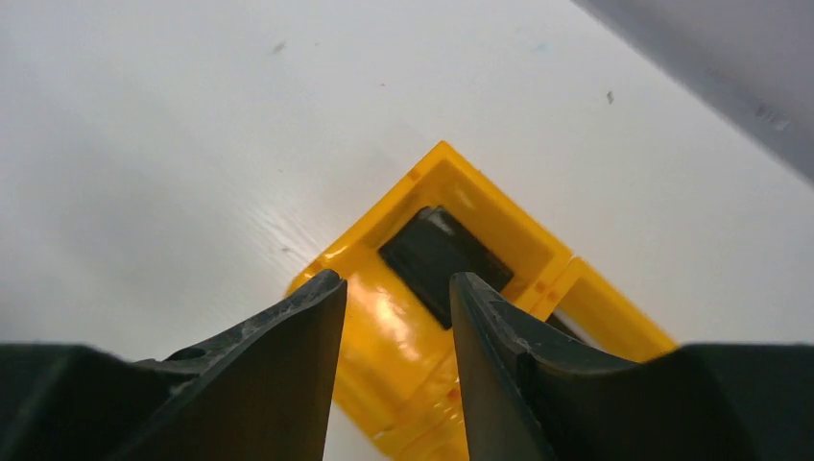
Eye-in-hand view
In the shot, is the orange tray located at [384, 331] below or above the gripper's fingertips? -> Below.
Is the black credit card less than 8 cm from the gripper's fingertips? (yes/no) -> No.
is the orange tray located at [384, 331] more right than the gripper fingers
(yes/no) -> No.
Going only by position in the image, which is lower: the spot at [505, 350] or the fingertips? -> The spot at [505, 350].
